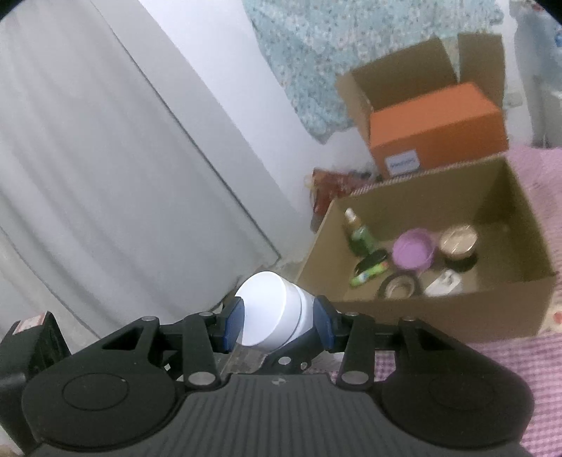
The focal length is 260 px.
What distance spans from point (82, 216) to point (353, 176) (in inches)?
49.89

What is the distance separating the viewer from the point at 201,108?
3.267 feet

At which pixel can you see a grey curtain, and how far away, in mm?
(87, 175), 814 mm

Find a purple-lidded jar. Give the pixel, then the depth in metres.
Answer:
(411,249), 0.372 metres

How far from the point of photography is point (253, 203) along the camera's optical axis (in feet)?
4.218

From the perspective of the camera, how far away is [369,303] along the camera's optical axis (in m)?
0.243

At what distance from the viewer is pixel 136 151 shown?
0.981 metres

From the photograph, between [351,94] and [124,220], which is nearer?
[351,94]

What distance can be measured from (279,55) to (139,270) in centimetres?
130.5

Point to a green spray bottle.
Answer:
[358,235]

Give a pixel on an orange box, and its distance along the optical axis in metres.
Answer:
[436,123], 0.555 metres

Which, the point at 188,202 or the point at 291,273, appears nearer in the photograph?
the point at 188,202

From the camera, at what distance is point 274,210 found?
1.259m

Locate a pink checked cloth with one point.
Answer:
(540, 378)

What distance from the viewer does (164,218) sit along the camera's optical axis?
1.084 m

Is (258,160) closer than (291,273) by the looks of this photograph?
Yes

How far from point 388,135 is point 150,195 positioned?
957 millimetres

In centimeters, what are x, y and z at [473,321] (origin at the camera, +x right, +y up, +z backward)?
(18.8, -8.0, -19.6)

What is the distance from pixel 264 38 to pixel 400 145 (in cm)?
108.1

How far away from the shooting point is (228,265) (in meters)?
1.328

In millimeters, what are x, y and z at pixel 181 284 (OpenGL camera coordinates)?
(-457, -206, -1131)

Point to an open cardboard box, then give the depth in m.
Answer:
(438, 316), 0.212 m

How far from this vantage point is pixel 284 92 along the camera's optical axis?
132.1 centimetres
